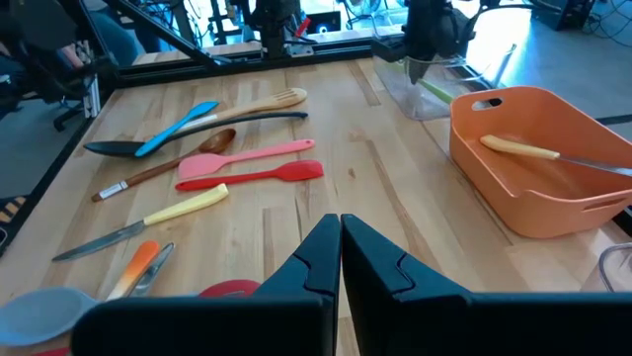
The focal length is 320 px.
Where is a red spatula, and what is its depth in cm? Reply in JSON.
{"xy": [301, 169], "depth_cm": 46.0}
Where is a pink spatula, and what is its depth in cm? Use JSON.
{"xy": [200, 164], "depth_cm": 48.0}
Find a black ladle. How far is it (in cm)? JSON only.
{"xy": [117, 148], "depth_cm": 49.1}
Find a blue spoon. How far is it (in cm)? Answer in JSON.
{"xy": [200, 109], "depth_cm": 59.7}
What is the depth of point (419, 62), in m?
0.500
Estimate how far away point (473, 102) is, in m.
0.442
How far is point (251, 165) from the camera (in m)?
0.480
